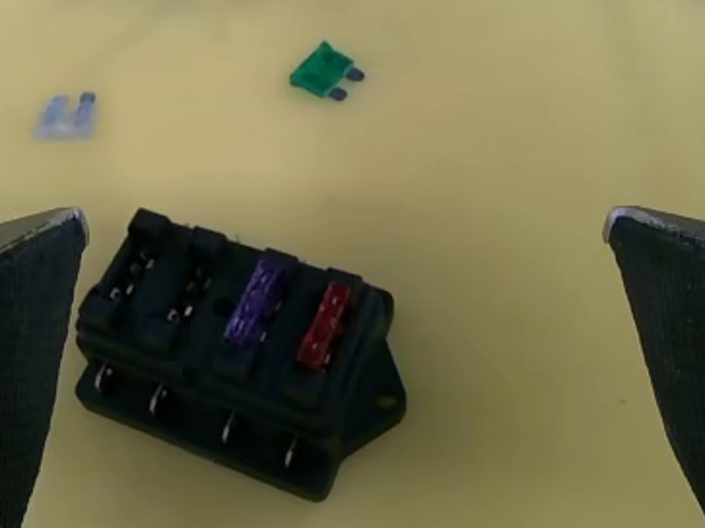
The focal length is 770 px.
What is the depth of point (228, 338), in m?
0.154
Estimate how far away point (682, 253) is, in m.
0.086
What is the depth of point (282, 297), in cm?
16.5
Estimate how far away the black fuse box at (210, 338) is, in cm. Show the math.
Actual size: about 7.3 cm
Edge pixels: (91, 290), (401, 415)
Apparent size = sqrt((401 - 91)^2 + (415 - 290)^2) = 334 px
Depth = focal length * actual size / apparent size = 770 * 7.3 / 334 = 16.8 cm
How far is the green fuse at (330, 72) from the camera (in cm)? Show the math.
Actual size: about 1.7 cm
Edge pixels: (311, 92), (347, 56)
Apparent size = sqrt((347 - 311)^2 + (92 - 56)^2) = 51 px
Depth = focal length * actual size / apparent size = 770 * 1.7 / 51 = 25.7 cm
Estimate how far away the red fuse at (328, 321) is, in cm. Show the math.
Actual size: about 1.8 cm
Edge pixels: (307, 367), (345, 286)
Apparent size = sqrt((345 - 307)^2 + (367 - 286)^2) = 89 px
Depth = focal length * actual size / apparent size = 770 * 1.8 / 89 = 15.6 cm
